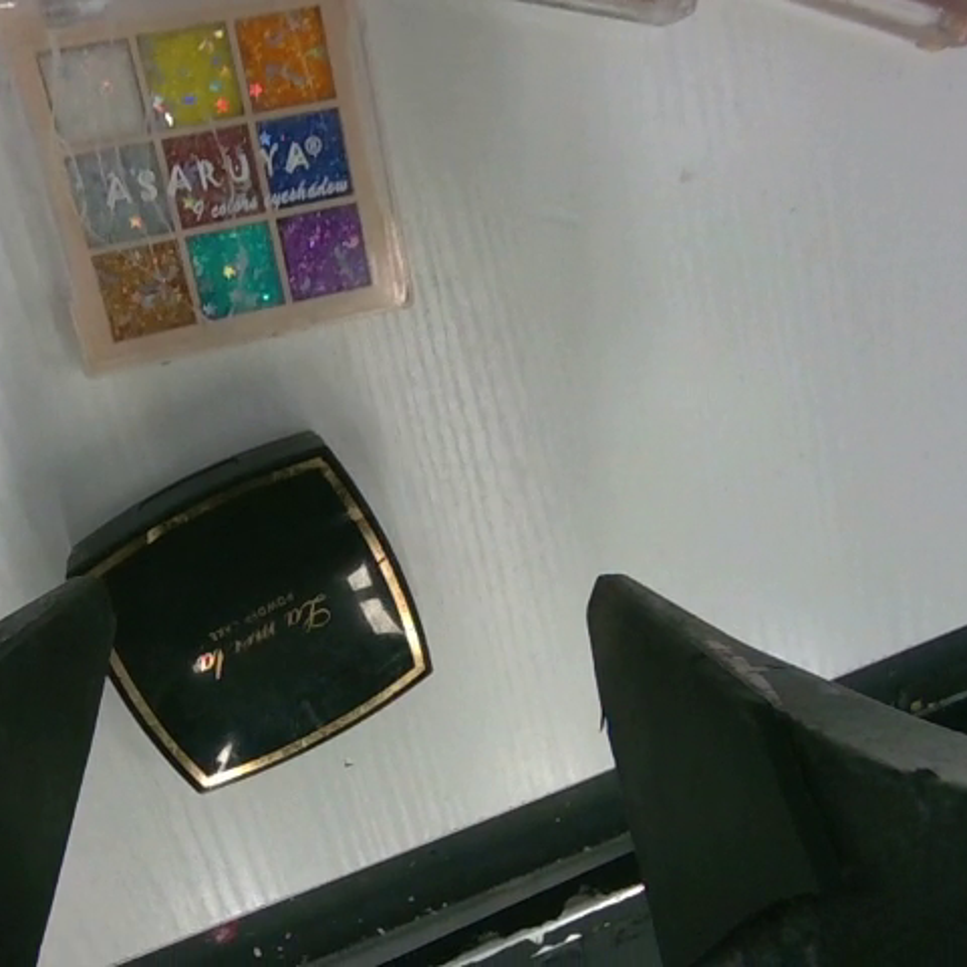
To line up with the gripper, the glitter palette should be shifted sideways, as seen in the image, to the right.
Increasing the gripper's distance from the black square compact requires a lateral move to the right.
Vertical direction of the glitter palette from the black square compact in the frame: up
